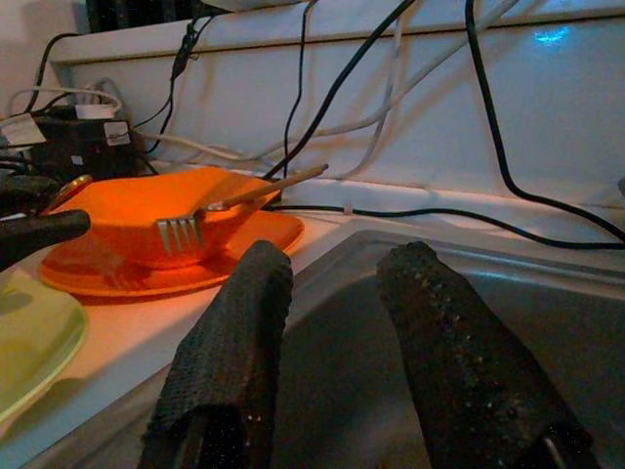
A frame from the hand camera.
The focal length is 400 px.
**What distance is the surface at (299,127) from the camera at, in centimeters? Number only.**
47.1

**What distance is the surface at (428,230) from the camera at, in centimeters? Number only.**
40.9

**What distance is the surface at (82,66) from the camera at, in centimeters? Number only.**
67.2

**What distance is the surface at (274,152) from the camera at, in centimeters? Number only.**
50.3

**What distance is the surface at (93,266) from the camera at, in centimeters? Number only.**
32.7

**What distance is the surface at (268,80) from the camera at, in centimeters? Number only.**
47.8

